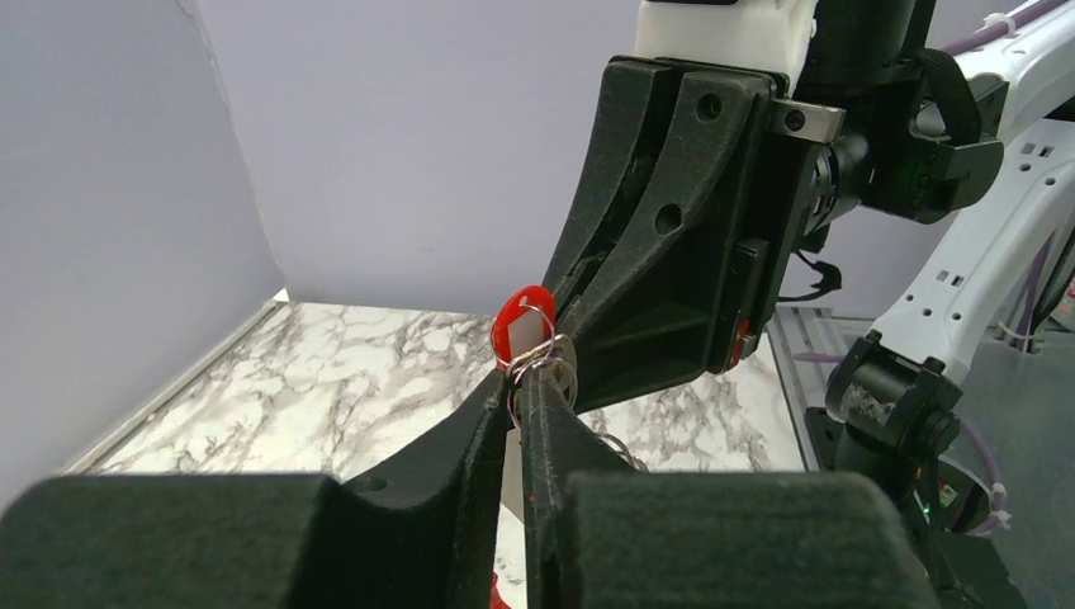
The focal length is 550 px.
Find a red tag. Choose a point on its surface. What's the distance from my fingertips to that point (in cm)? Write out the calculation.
Where the fingertips would meet: at (515, 380), depth ≈ 14.9 cm
Red tag: at (520, 326), depth ≈ 15.9 cm
Ahead = object depth - fingertip depth = 15.9 - 14.9 = 1.0 cm
Right of the fingertips ≈ 0.1 cm
Down from the fingertips ≈ -1.4 cm
Distance = sqrt(ahead^2 + right^2 + down^2) = sqrt(1.0^2 + 0.1^2 + (-1.4)^2) = 1.7 cm
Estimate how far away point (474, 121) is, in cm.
70.9
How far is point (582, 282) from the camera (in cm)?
17.7
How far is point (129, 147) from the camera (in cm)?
61.4
